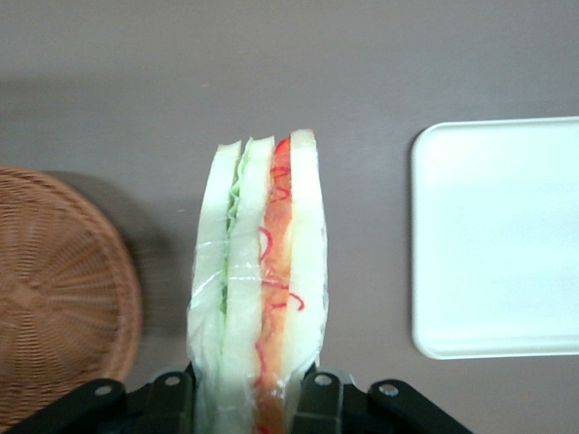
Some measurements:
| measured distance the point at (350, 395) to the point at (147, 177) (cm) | 38 |
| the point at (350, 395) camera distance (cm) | 11 |
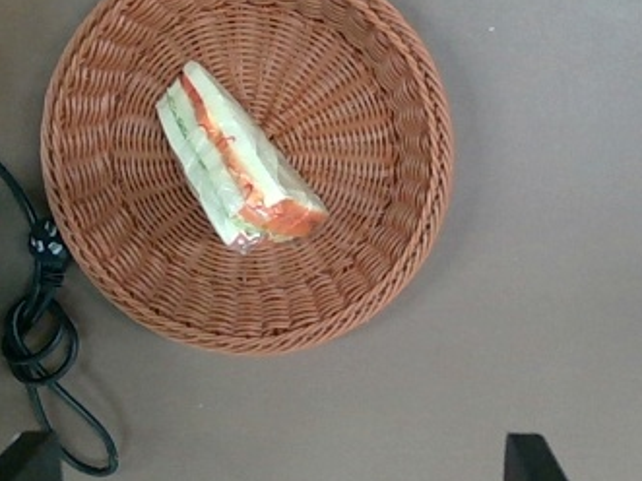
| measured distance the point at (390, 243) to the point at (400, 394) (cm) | 14 |
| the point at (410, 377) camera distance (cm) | 63 |
